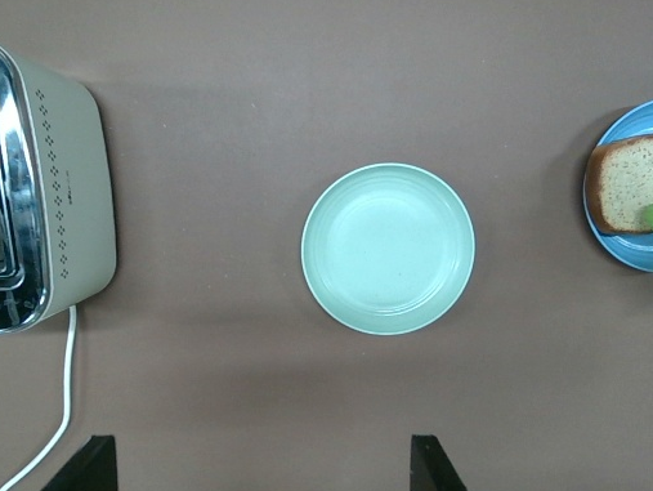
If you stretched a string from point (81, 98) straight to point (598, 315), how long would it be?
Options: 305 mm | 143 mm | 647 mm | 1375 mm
647 mm
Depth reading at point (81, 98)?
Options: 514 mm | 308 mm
514 mm
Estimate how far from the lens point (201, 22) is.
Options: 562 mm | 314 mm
562 mm
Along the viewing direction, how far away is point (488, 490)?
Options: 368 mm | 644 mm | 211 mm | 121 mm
644 mm
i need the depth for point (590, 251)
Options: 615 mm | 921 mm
615 mm
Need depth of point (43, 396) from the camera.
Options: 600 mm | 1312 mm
600 mm
